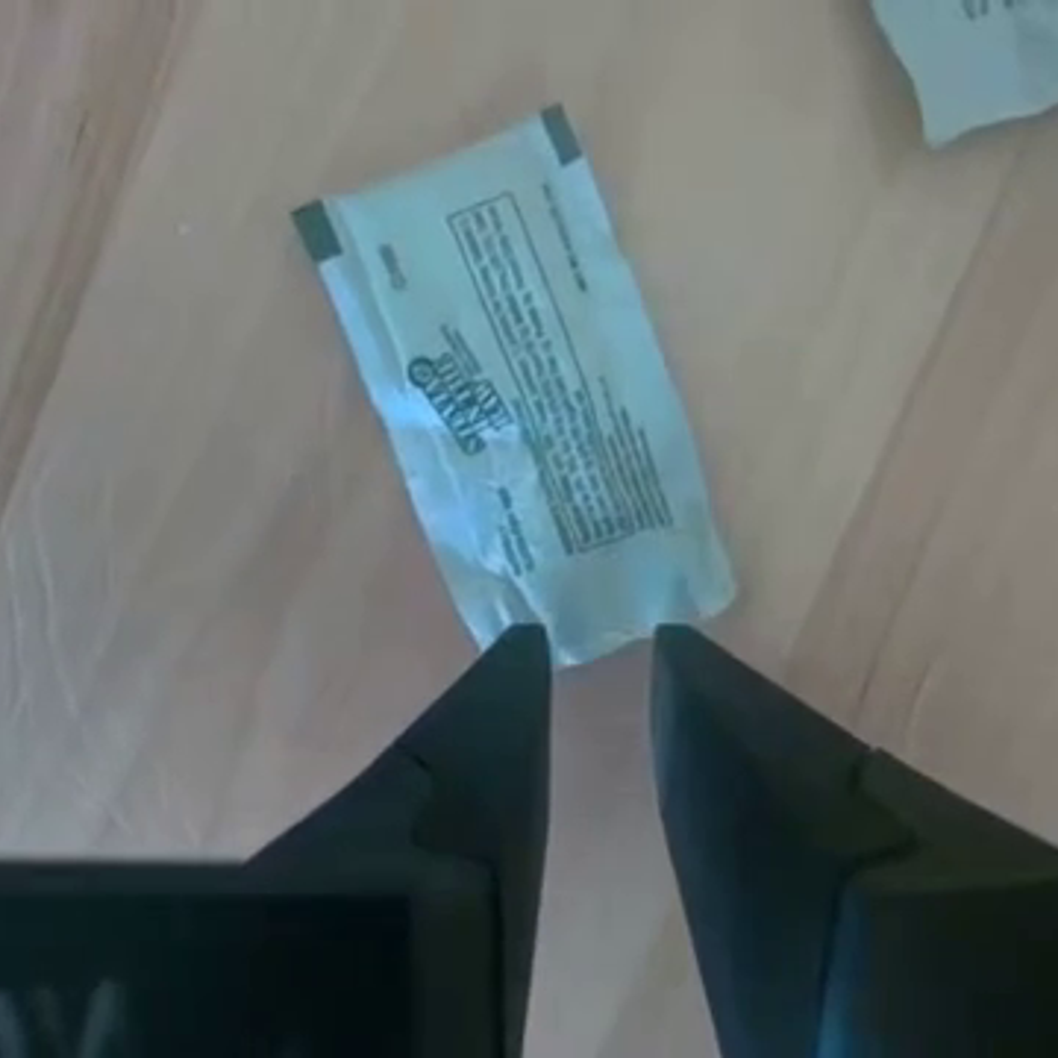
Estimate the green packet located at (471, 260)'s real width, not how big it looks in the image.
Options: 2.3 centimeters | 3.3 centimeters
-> 3.3 centimeters
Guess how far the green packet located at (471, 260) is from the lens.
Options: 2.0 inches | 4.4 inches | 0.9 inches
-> 4.4 inches
